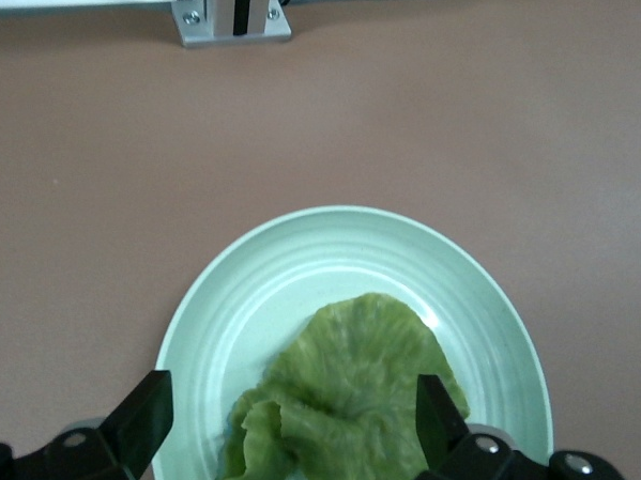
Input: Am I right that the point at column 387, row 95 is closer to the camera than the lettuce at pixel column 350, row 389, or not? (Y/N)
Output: N.
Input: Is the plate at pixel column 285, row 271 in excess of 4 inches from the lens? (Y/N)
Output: Y.
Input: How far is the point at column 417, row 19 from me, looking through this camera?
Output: 0.360 metres.
